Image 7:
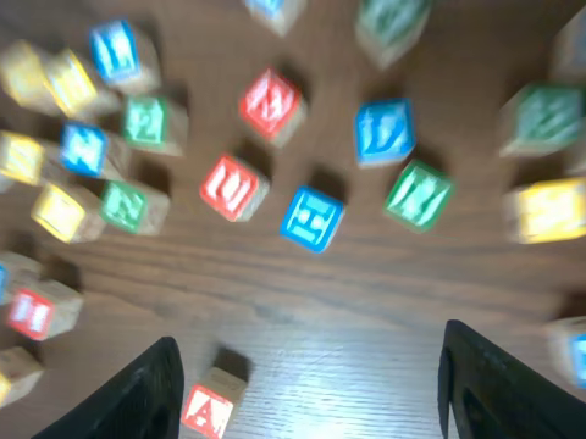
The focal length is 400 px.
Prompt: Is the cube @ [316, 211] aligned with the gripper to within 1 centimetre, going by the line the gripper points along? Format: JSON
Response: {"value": false}

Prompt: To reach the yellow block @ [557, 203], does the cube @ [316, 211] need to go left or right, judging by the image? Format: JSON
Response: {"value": "right"}

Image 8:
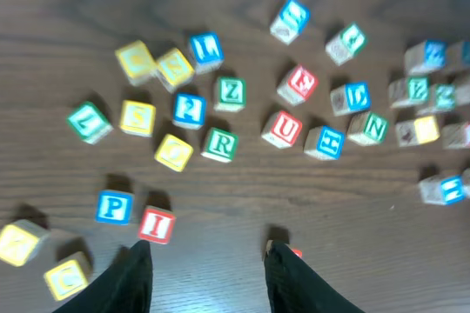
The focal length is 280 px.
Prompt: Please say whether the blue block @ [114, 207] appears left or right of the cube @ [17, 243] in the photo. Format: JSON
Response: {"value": "right"}

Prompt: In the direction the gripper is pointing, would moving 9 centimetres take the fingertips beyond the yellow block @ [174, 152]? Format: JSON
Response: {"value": false}

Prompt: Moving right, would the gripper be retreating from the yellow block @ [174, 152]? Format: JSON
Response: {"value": true}

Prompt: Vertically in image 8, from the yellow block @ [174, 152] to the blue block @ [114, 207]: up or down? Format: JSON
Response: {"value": "down"}

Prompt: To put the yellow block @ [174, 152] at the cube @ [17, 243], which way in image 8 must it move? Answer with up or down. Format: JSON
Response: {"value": "down"}

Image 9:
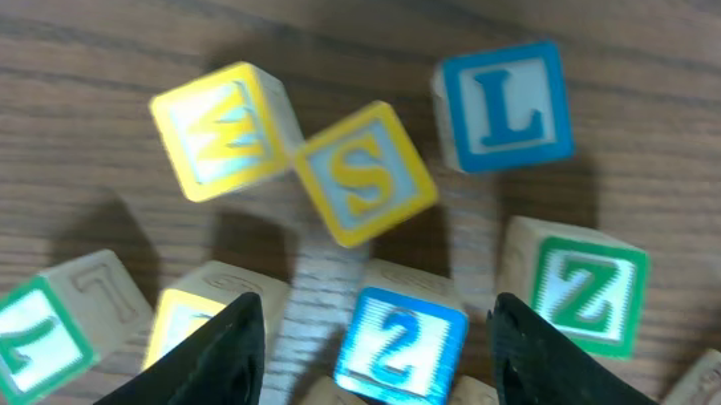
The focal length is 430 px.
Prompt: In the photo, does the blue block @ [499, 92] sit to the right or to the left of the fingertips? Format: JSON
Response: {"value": "right"}

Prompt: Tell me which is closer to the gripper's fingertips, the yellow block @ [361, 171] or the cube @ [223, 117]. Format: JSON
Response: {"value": "yellow block"}

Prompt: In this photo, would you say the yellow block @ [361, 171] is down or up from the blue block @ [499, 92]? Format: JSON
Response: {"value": "down"}

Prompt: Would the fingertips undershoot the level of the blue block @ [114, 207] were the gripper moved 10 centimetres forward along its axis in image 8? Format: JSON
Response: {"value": true}

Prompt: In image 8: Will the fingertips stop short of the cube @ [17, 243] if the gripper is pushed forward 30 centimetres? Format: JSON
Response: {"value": false}

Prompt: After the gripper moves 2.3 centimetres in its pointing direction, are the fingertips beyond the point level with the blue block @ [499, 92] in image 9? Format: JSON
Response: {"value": false}

